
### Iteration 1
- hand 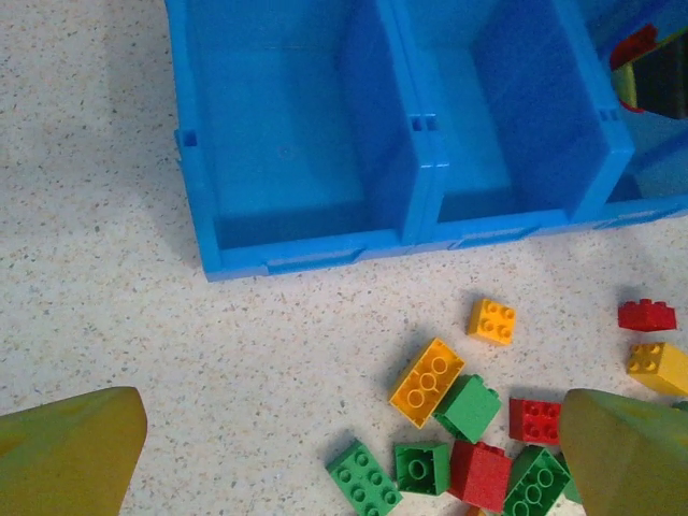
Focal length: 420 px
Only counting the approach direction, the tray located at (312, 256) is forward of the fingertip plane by 198mm.
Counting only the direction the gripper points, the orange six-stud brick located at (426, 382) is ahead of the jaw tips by 180mm.
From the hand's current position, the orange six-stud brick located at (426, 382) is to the right.
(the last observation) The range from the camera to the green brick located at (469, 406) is 312mm.

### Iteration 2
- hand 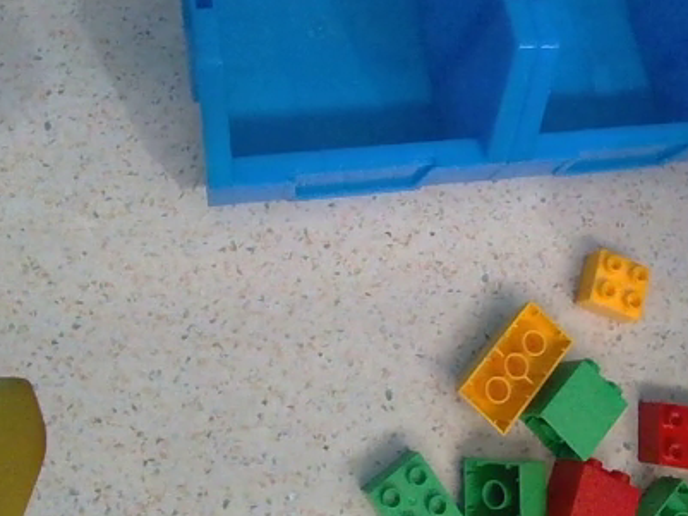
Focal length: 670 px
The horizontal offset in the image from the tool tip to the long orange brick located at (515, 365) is 77mm right.
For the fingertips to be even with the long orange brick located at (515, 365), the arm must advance 200mm.
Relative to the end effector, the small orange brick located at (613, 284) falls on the right.
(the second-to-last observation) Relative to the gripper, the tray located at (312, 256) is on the left.

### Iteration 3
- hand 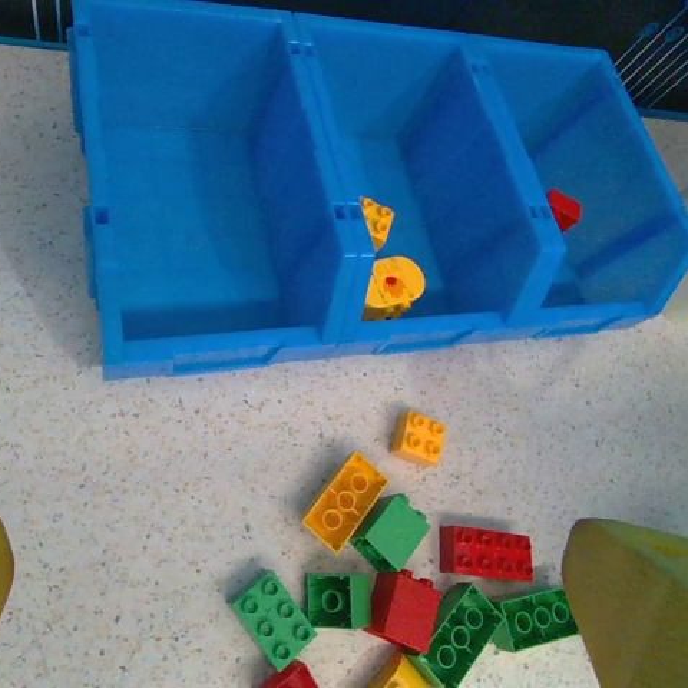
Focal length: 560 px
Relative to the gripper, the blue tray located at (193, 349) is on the left.

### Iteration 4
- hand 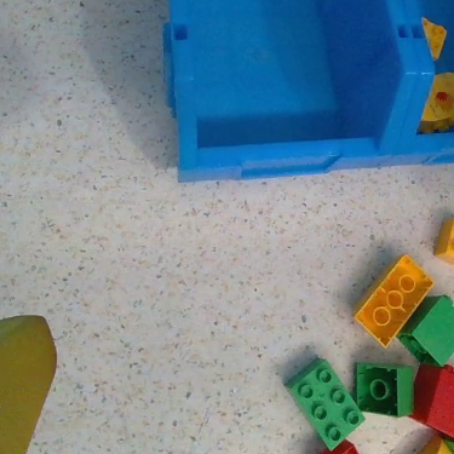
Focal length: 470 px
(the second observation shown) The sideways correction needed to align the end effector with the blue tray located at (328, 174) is 21mm left.
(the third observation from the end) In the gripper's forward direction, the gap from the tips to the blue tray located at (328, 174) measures 221mm.
